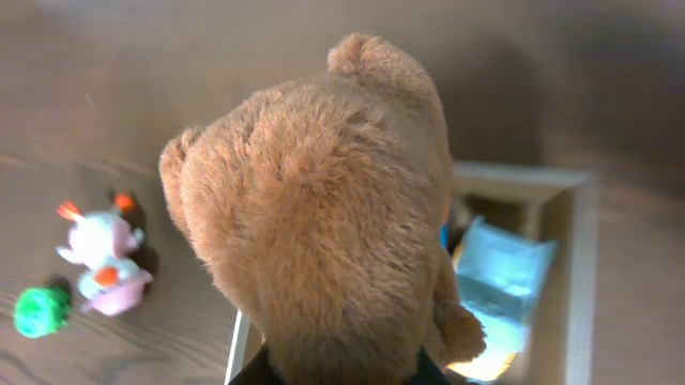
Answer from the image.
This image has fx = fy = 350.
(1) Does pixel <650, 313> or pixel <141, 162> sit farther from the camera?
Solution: Pixel <141, 162>
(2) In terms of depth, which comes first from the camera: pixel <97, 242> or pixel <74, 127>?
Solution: Pixel <97, 242>
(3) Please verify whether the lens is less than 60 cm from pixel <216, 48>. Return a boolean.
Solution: True
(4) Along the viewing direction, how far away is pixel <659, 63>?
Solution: 26.3 cm
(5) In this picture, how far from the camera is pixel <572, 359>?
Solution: 24.7 cm
